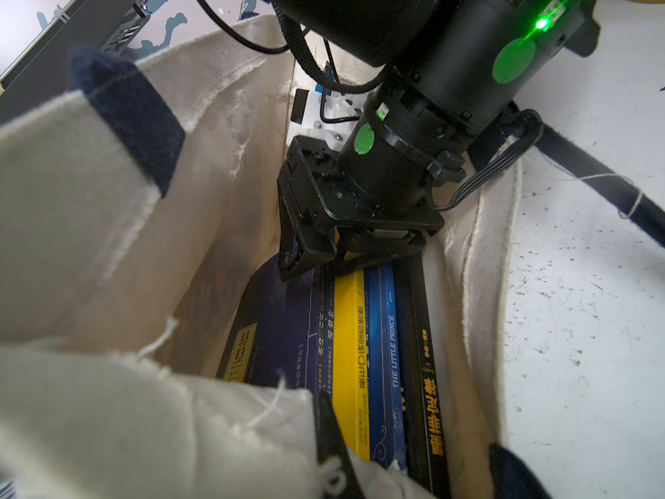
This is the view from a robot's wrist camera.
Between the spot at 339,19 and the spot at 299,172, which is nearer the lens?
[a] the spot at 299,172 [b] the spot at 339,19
b
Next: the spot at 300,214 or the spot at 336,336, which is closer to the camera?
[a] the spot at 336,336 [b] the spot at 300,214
b
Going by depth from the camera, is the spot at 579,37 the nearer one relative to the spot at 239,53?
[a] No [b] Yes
b
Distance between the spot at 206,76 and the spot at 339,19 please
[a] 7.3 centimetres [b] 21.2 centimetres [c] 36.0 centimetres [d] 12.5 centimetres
a
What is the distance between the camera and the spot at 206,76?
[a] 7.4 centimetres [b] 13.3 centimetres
b
